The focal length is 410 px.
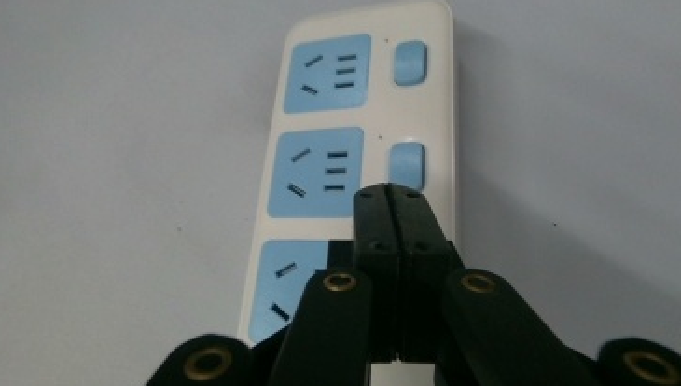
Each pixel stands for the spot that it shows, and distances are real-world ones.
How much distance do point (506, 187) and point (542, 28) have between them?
73 millimetres

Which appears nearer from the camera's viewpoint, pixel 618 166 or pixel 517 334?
pixel 517 334

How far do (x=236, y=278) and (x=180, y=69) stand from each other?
0.430 feet

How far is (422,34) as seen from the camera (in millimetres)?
151

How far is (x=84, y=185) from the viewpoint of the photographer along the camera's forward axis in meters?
0.226

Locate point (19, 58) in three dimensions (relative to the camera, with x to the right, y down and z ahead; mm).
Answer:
(-234, -98, 294)

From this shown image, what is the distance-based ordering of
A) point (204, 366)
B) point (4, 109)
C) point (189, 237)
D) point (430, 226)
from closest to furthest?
point (204, 366)
point (430, 226)
point (189, 237)
point (4, 109)

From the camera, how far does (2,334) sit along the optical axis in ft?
0.684

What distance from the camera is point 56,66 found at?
276 mm

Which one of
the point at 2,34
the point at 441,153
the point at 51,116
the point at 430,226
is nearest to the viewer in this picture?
the point at 430,226

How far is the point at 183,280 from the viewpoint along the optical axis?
0.601 ft

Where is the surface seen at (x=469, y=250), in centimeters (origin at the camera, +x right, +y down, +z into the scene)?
(4.7, 2.1, 14.9)

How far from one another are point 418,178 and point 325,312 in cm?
7.7

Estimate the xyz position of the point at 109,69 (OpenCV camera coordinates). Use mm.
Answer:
(-146, -78, 254)

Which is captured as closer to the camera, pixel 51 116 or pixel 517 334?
pixel 517 334

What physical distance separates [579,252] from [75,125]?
0.273 meters

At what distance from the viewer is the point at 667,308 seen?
123 mm

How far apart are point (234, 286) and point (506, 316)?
13.4cm

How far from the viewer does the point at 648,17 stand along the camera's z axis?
154mm

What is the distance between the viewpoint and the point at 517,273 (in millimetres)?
141

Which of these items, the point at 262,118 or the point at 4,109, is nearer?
the point at 262,118

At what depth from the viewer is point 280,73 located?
16.7 centimetres

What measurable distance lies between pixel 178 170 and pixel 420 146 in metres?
0.130
